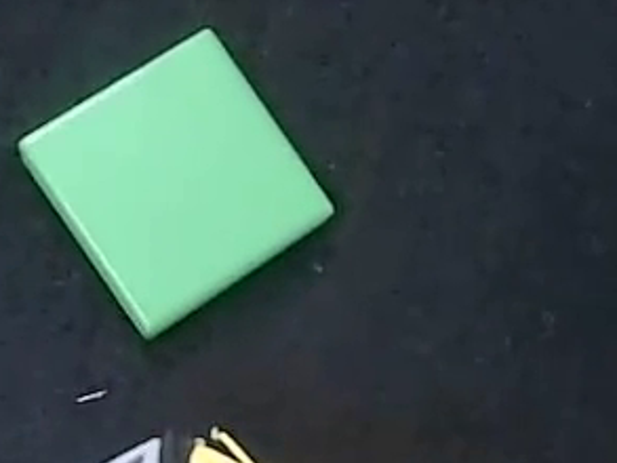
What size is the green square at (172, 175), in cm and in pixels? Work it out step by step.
Real span ≈ 3.5 cm
Edge pixels: (111, 85), (242, 278)
Span in the image = √((242 - 111)² + (278 - 85)²) = 233 px
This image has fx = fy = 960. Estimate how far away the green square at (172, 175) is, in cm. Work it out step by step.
Depth = focal length · real span / span in the image = 960 · 3.5 / 233 = 14.4 cm
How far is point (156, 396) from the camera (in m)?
0.147
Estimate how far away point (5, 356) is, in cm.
14.5
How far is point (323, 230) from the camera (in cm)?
15.4
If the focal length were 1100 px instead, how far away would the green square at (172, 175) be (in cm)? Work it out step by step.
Depth = focal length · real span / span in the image = 1100 · 3.5 / 233 = 16.5 cm
